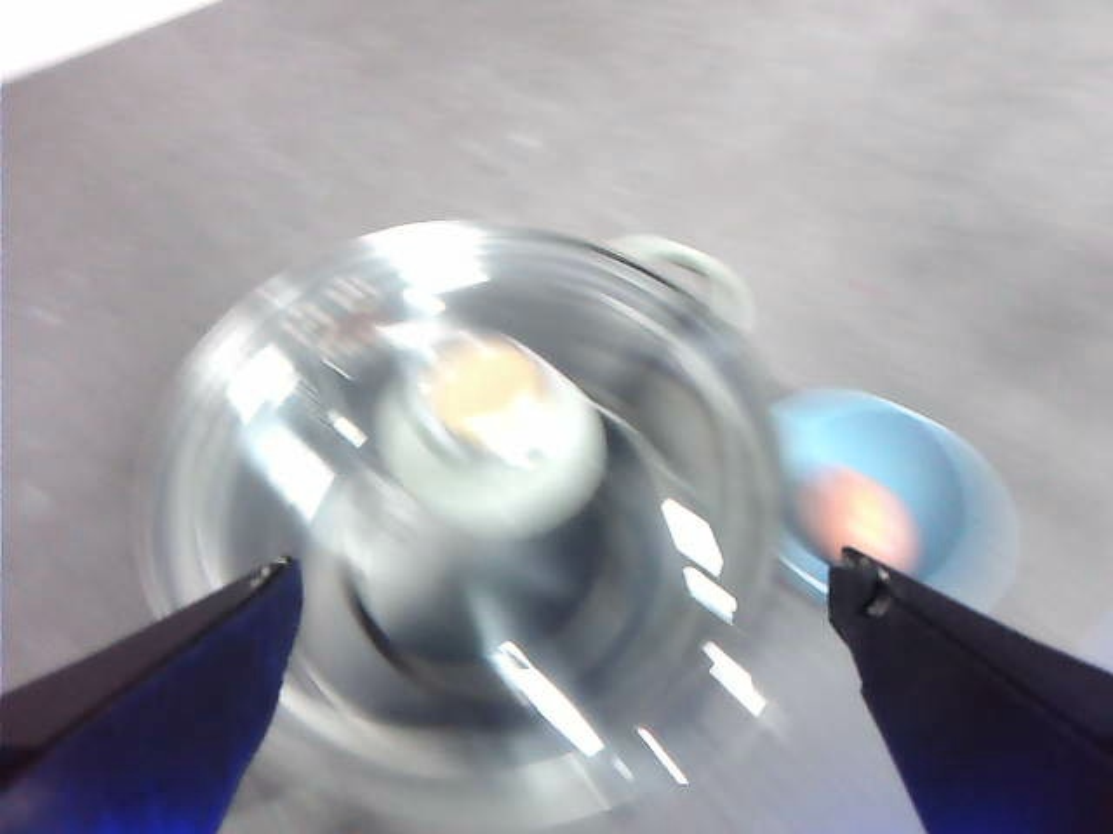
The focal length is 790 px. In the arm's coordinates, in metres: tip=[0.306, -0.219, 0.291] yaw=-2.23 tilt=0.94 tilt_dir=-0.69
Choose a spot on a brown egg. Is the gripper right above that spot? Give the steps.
Brown egg: pixel (844, 508)
Where the gripper would land: (551, 759)
Gap right in the picture ≈ 0.157 m
Gap up in the picture ≈ 0.140 m
Picture right, in the arm's axes = (cos(yaw), sin(yaw)) = (cos(-2.23), sin(-2.23)) = (-0.612, -0.790)
Picture up, in the arm's axes = (-sin(yaw), cos(yaw)) = (0.790, -0.612)
Move = gap right × picture right + gap up × picture up = 0.157 × (-0.612, -0.790) + 0.140 × (0.790, -0.612) = (0.015, -0.210) m
Target = tip + move = (0.306, -0.219) + (0.015, -0.210) = (0.321, -0.429) m
Distance to move = √(0.015² + (-0.210)²) = 0.211 m
Lined up (within 0.02 m)? 0.211 ≥ 0.02, so no
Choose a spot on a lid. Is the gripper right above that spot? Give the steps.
Lid: pixel (499, 435)
Where the gripper would land: (551, 759)
Gap right in the picture ≈ -0.019 m
Gap up in the picture ≈ 0.083 m
Picture right, in the arm's axes = (cos(yaw), sin(yaw)) = (cos(-2.23), sin(-2.23)) = (-0.612, -0.790)
Picture up, in the arm's axes = (-sin(yaw), cos(yaw)) = (0.790, -0.612)
Move = gap right × picture right + gap up × picture up = -0.019 × (-0.612, -0.790) + 0.083 × (0.790, -0.612) = (0.077, -0.036) m
Target = tip + move = (0.306, -0.219) + (0.077, -0.036) = (0.383, -0.255) m
Distance to move = √(0.077² + (-0.036)²) = 0.085 m
Lined up (within 0.02 m)? 0.085 ≥ 0.02, so no
